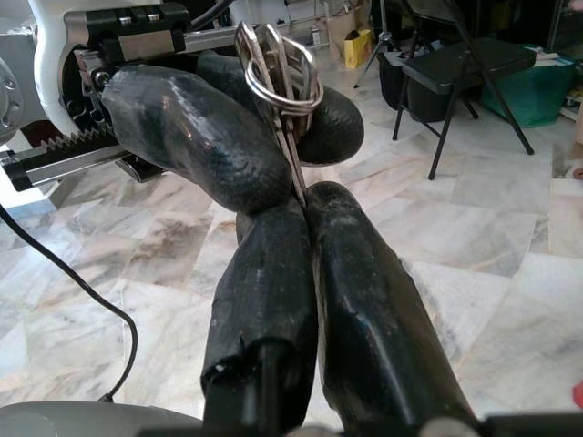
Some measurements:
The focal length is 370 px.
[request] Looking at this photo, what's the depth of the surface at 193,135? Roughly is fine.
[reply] About 8 cm from the camera.
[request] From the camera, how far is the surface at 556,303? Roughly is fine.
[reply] About 95 cm from the camera.
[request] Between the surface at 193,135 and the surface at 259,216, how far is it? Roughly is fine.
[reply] roughly 2 cm
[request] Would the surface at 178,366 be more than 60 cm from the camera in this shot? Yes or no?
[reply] Yes
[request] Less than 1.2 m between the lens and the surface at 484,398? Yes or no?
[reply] Yes
